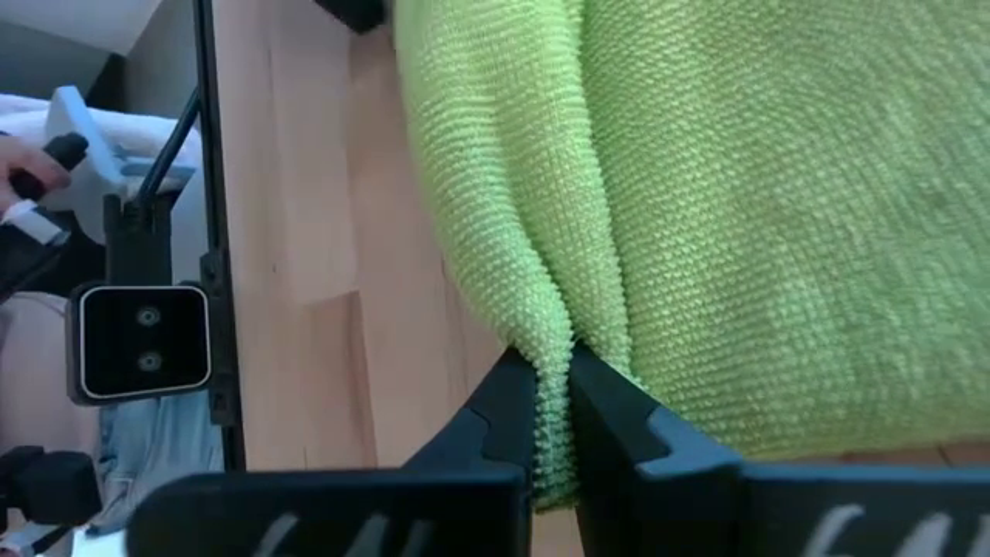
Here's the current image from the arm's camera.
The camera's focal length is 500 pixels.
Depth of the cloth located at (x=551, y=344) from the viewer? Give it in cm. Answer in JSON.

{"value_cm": 9.6}

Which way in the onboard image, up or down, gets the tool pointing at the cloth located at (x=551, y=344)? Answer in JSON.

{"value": "up"}

